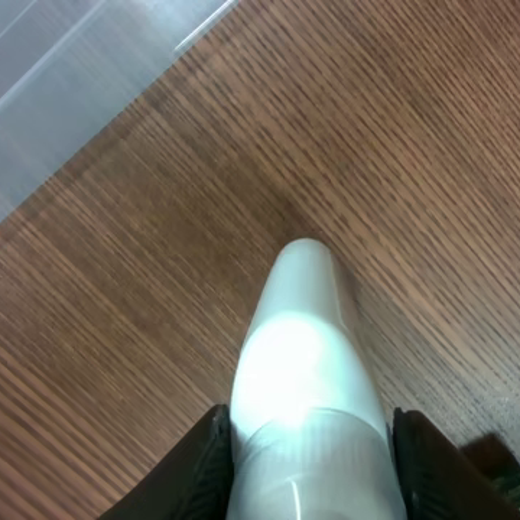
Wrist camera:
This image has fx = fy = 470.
How far is the container located at (5,77) in front of your fingers, counting only the gripper's forward direction? [mm]
Answer: 103 mm
Checking alignment with the container located at (5,77): does the arm go left or right?
Answer: left
